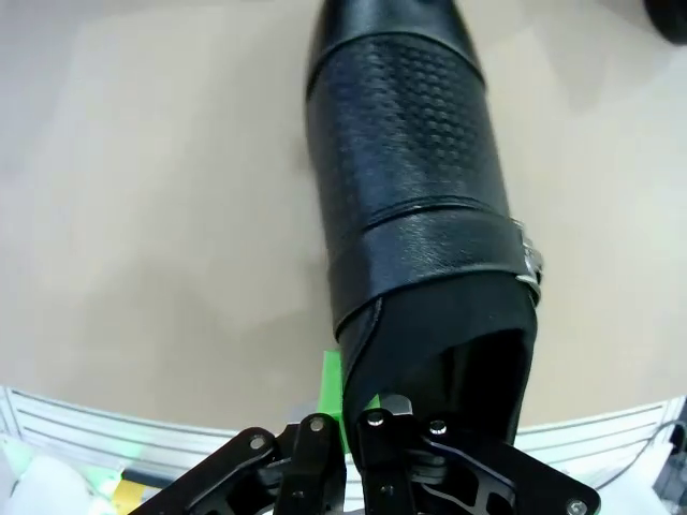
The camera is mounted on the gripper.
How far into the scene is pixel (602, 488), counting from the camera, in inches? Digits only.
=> 15.9
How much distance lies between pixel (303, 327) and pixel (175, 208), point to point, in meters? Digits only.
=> 0.098
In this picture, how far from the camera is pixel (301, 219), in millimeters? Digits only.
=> 204
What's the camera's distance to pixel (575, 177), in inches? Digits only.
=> 8.1
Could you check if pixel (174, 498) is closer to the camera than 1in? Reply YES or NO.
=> NO.
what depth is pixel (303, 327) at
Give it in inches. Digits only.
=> 8.6
